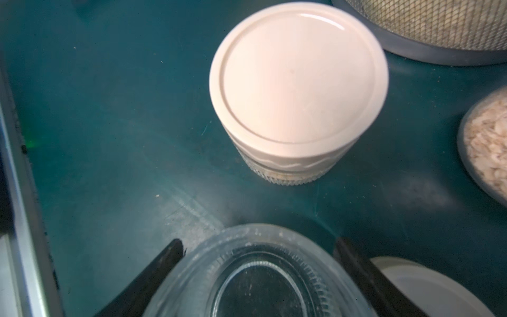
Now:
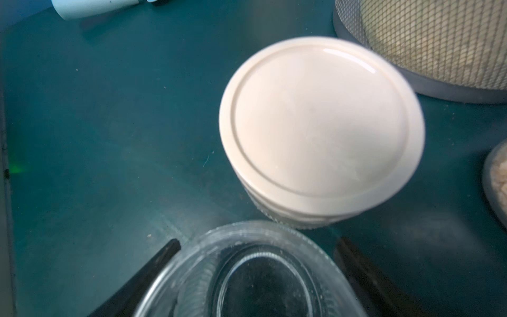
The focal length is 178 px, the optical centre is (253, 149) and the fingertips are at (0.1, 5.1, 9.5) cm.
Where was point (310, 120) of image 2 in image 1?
[291, 80]
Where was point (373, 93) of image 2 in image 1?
[347, 53]
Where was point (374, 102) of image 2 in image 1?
[348, 61]
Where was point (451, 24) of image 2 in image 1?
out of view
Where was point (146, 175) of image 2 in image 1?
[150, 144]
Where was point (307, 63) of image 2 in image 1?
[287, 27]
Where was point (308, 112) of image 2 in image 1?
[289, 74]
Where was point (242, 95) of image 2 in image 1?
[230, 61]
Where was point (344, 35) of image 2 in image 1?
[338, 3]
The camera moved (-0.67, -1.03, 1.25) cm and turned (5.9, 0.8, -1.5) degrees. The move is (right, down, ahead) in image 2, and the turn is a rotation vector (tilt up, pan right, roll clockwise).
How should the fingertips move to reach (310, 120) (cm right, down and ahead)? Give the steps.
Match in image 1: (291, 80)
Lens distortion: small
With the camera's turn undone = (291, 80) rotated by (-5.9, -0.8, 1.5) degrees = (289, 101)
Disparity in x = 289 − 310 = -21 px
Pixels from centre = 289 − 253 = 36 px
Depth = (focal length × move right − pixels from centre × move ahead) ÷ disparity = (178 × (-0.67) − 36 × 1.25) ÷ (-21) = (-119.26 − 45) ÷ (-21) = -164.26 ÷ (-21) = 7.8 cm
Right of the camera = (x − centre x) × depth ÷ focal length = (310 − 253) × 7.8 ÷ 178 = 2.5 cm
Down from the camera = (y − centre y) × depth ÷ focal length = (120 − 149) × 7.8 ÷ 178 = -1.3 cm
Offset = (right, down, depth) − fingertips = (2.5, -1.3, 7.8) − (0.1, 5.1, 9.5) = (2.4, -6.4, -1.7) cm
Would the fingertips close on that exact spot? no
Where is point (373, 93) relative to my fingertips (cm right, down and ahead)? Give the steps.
Match in image 1: (347, 53)
Lens distortion: small
With the camera's turn undone = (347, 53) rotated by (-5.9, -0.8, 1.5) degrees = (342, 78)
Disparity in x = 342 − 373 = -31 px
Pixels from centre = 342 − 253 = 89 px
Depth = (focal length × move right − pixels from centre × move ahead) ÷ disparity = (178 × (-0.67) − 89 × 1.25) ÷ (-31) = (-119.26 − 111.25) ÷ (-31) = -230.51 ÷ (-31) = 7.4 cm
Right of the camera ≈ 5.0 cm
Down from the camera ≈ -2.1 cm
Offset = (right, down, depth) − fingertips = (5.0, -2.1, 7.4) − (0.1, 5.1, 9.5) = (4.9, -7.2, -2.1) cm
Would the fingertips close on that exact spot? no
